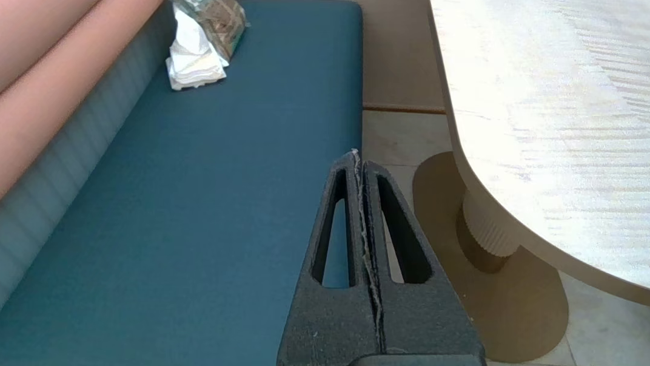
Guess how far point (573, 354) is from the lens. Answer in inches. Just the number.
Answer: 40.3
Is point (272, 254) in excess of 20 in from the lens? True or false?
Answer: true
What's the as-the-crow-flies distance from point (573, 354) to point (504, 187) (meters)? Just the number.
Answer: 0.957
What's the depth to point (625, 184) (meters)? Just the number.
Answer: 0.344
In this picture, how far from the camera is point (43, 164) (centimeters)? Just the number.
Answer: 68.4
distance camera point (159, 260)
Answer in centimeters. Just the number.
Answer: 64.5
